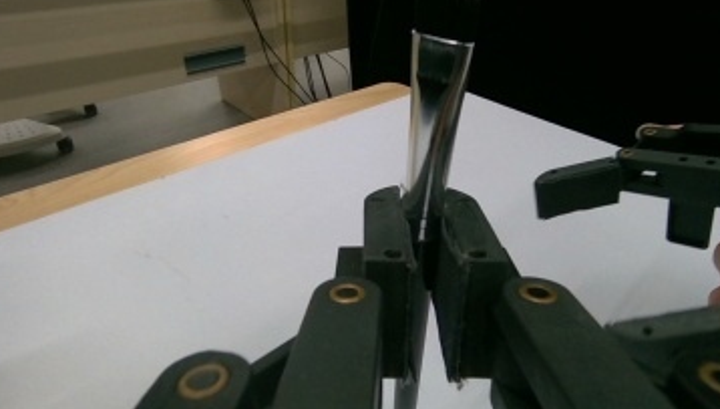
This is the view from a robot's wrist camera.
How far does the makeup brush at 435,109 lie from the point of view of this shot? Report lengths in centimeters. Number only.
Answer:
8.3
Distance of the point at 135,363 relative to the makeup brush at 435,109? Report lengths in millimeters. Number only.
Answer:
234
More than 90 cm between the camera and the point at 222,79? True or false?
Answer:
True.
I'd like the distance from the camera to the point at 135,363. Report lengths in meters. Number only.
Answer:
0.241
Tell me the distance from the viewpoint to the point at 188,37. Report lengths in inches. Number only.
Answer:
54.4
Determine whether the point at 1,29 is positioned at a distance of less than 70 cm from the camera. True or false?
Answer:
False.
